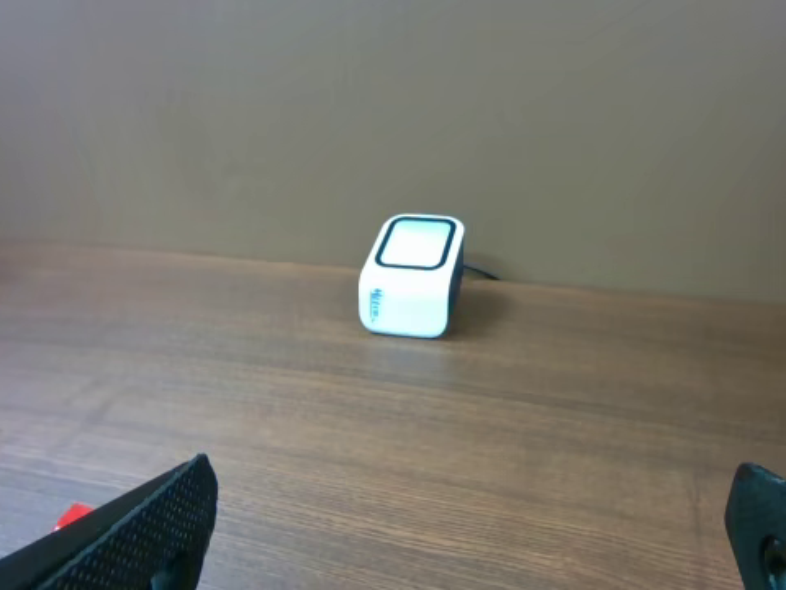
A gripper closing on the scanner at [413, 277] needs an opening of about 9.5 cm.
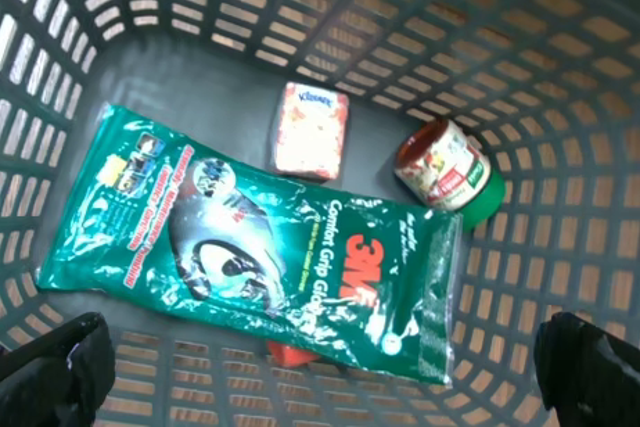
A gripper closing on the green glove pack at [261, 254] needs an opening of about 11.9 cm.
